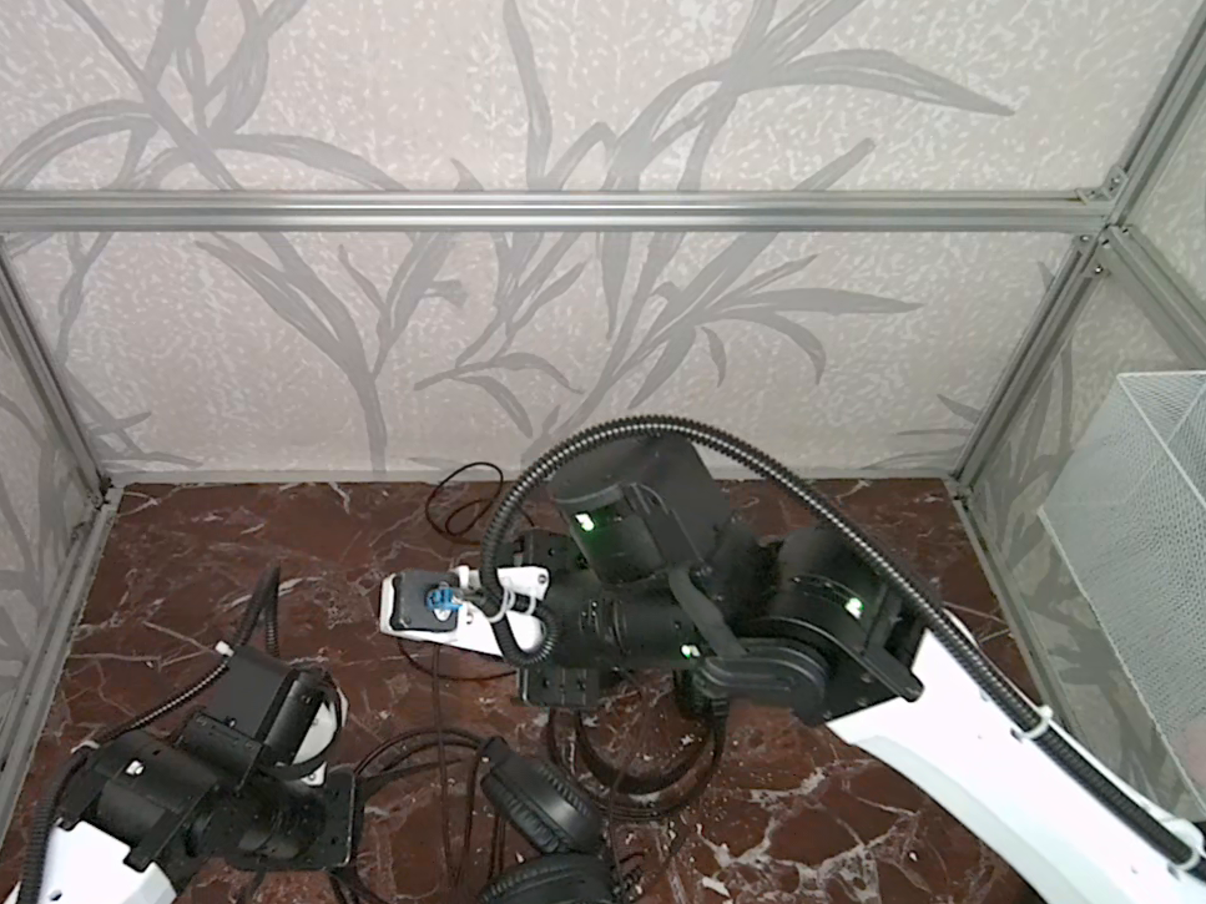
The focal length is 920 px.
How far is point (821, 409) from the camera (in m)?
1.215
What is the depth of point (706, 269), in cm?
105.0
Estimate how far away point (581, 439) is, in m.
0.431
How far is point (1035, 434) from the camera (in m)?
1.151
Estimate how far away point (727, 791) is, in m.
0.953
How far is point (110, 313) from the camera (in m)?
1.073
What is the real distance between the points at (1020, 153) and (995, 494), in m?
0.460
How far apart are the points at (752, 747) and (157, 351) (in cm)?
83.8
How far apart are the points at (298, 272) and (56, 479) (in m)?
0.444
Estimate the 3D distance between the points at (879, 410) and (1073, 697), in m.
0.419
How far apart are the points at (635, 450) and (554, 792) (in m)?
0.312
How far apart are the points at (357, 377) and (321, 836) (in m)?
0.660
